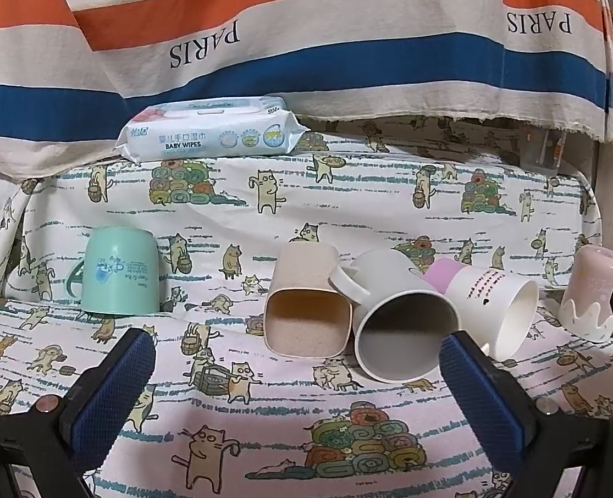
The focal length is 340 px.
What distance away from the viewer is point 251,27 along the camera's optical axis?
36.8 cm

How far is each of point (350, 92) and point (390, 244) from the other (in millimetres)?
210

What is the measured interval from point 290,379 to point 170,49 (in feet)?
1.39

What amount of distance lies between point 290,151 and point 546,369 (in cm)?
36.8

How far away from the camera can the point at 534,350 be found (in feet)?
0.89

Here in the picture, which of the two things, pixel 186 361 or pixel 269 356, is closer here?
pixel 186 361

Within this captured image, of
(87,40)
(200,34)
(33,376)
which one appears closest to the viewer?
(33,376)

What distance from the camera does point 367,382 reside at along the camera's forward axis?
0.25 meters

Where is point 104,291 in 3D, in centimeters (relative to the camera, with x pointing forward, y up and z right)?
(28.8, -4.3, -19.7)

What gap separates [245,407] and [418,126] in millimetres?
520

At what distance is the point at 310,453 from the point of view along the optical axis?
184 millimetres

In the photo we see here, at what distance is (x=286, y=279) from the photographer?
0.27 meters

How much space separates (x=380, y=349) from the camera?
0.28 meters

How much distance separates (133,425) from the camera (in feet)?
0.62

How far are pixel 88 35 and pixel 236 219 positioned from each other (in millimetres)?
310

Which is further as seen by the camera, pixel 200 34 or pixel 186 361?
pixel 200 34

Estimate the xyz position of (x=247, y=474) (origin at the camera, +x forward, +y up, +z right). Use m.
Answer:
(0.166, -0.133, -0.033)

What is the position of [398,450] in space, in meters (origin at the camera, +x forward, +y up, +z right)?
(0.185, -0.130, 0.060)

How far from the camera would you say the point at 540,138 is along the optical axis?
42.6cm

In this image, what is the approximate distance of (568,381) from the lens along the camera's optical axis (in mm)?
219

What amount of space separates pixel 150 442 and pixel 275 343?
0.455 feet

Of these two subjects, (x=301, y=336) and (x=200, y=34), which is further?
(x=200, y=34)

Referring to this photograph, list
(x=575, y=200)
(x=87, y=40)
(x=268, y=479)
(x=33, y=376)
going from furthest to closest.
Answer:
(x=575, y=200) > (x=87, y=40) > (x=33, y=376) > (x=268, y=479)
